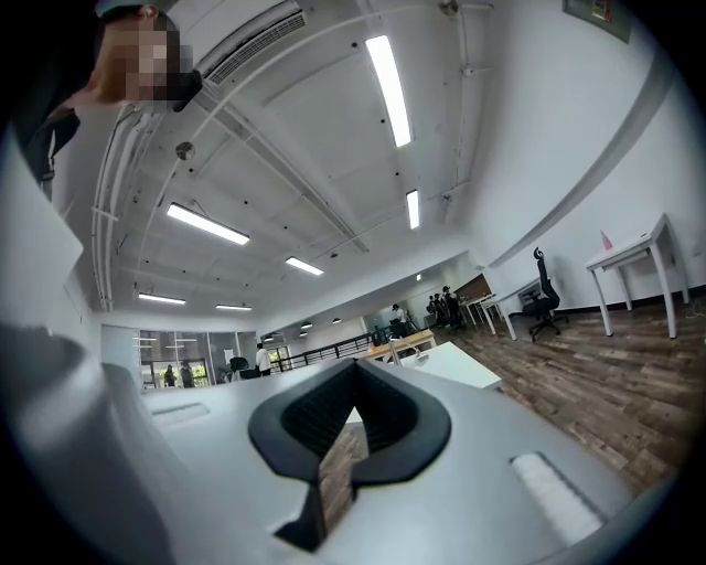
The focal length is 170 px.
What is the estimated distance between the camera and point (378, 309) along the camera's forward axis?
5842 mm

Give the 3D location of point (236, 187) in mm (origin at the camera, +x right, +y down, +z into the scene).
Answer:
(-1899, -1424, 2065)

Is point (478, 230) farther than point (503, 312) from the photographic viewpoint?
Yes

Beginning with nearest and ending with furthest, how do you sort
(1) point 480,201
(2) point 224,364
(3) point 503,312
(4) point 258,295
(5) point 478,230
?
(3) point 503,312
(1) point 480,201
(5) point 478,230
(2) point 224,364
(4) point 258,295

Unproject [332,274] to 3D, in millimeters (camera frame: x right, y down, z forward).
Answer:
(-805, -107, 5332)

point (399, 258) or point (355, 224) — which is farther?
point (399, 258)

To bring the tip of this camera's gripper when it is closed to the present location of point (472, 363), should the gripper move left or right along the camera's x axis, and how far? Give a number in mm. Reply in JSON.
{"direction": "right", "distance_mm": 550}

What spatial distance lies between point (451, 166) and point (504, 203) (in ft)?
4.010

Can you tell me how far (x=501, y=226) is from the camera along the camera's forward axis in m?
2.493

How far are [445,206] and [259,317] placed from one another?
7290mm

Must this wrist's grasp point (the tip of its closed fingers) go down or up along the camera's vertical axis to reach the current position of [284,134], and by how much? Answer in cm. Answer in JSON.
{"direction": "up", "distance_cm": 186.7}

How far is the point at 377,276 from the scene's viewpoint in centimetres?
483.1

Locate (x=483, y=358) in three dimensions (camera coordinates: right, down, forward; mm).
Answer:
(2004, 1280, 2089)

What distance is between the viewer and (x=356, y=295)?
4.922 m

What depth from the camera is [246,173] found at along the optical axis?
1947 millimetres

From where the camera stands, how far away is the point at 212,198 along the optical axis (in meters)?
2.028

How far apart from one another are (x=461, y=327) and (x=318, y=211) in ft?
18.533

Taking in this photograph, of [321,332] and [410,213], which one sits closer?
[410,213]

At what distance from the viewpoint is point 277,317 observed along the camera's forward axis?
5.783 metres

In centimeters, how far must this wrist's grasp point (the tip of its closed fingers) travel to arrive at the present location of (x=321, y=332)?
596.3

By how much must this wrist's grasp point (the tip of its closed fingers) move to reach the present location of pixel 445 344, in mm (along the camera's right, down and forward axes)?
(733, 505, 1112)

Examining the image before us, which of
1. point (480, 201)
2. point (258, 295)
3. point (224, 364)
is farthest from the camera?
point (258, 295)

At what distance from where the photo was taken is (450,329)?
5.355 m

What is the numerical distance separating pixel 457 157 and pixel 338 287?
4518mm

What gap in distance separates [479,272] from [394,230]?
9.318 ft

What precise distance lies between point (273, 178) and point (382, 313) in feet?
16.920

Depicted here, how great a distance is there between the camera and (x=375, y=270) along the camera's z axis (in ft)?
16.027
